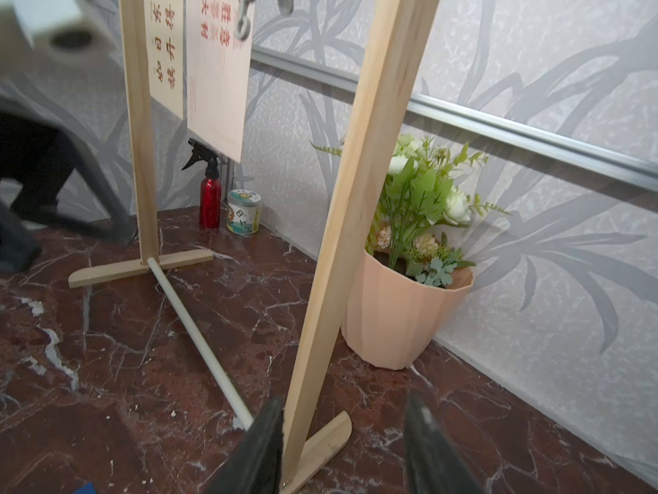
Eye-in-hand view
the small tin @ [242, 199] width estimate: 7.6 centimeters.
Euclidean distance the red bottle @ [207, 157] to the small tin @ [242, 199]: 11.6 centimeters.
